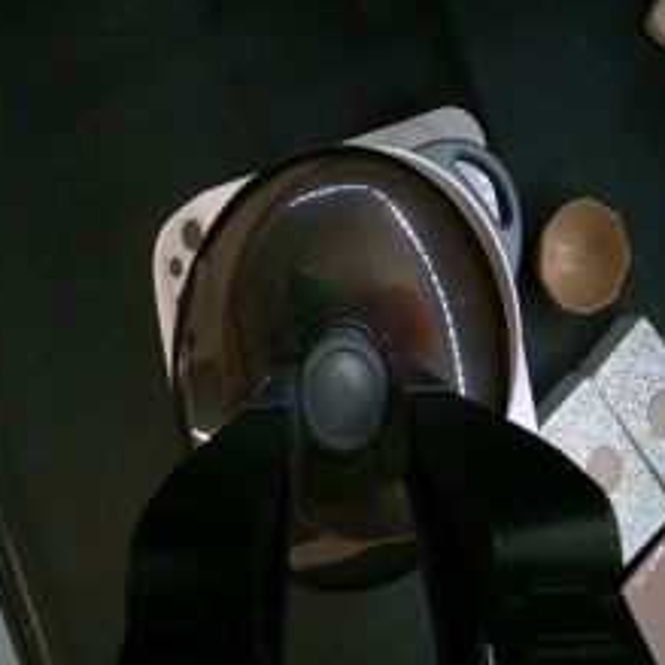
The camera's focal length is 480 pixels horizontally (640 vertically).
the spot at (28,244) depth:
27.6 centimeters.
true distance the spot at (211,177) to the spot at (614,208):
22.9 centimeters.
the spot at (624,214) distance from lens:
26.8 centimeters.
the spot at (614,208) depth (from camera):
26.9 centimeters.
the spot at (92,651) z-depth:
27.4 centimeters.
